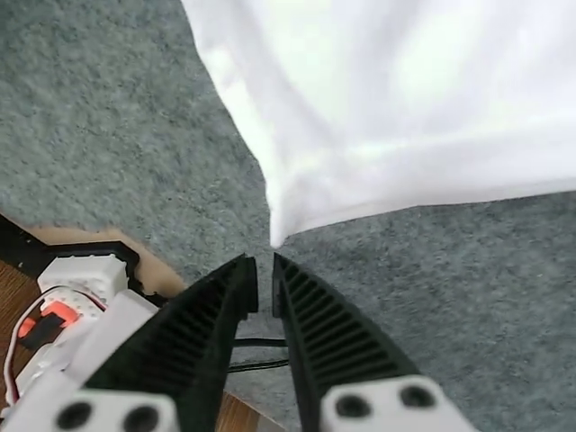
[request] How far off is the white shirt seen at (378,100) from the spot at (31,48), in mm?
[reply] They're about 133 millimetres apart.
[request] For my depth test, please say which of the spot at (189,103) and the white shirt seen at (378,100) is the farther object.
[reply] It would be the spot at (189,103).
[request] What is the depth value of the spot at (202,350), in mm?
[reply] Somewhere near 92 millimetres.
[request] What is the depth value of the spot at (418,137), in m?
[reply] The spot at (418,137) sits about 0.136 metres away.
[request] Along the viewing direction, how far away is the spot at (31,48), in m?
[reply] Close to 0.158 metres.
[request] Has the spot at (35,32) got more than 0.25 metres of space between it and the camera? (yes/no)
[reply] No
